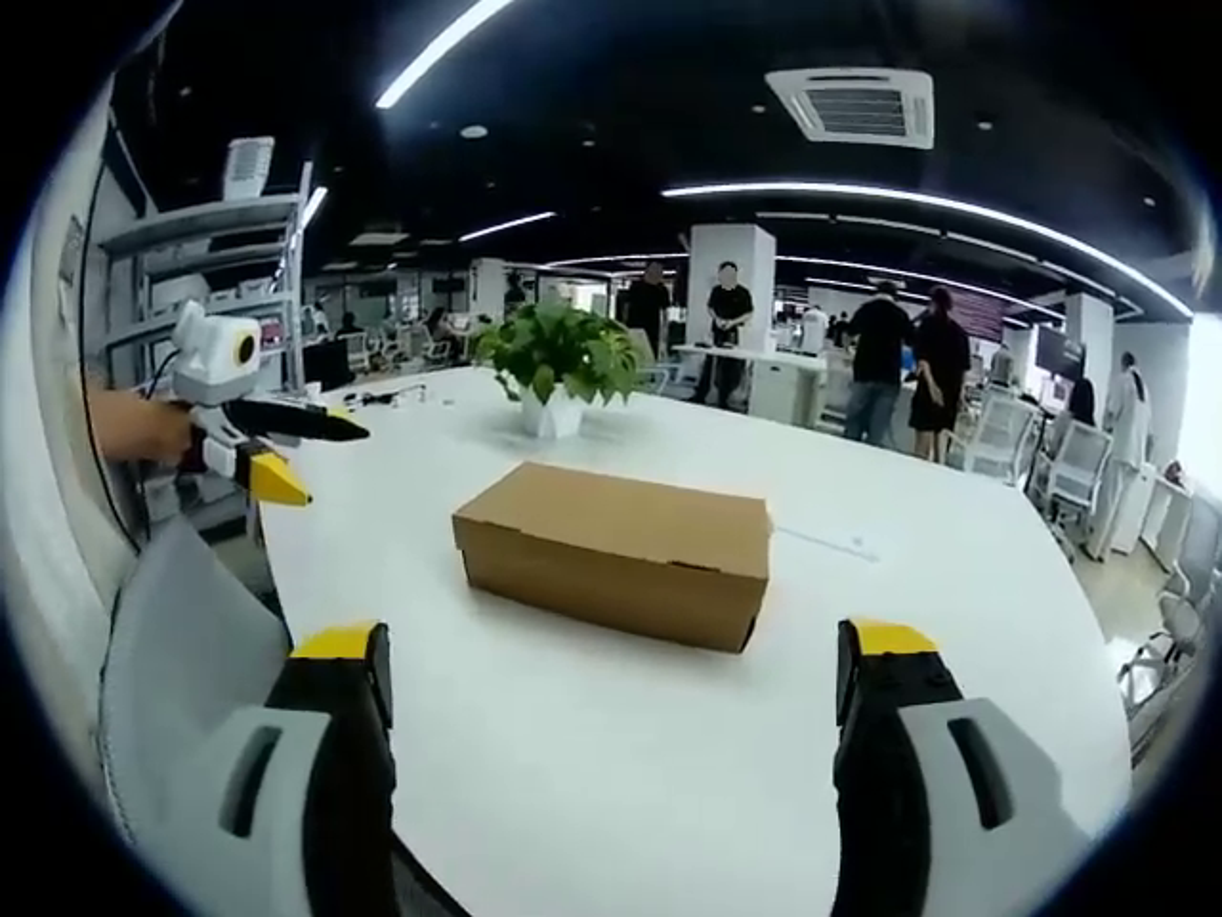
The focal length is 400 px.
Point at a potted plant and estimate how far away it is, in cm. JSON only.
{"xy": [558, 354], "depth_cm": 79.5}
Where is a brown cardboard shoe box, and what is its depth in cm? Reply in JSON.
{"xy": [642, 558], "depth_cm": 31.9}
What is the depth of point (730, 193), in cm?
390.6
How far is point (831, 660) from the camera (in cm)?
30.0
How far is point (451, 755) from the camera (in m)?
0.210
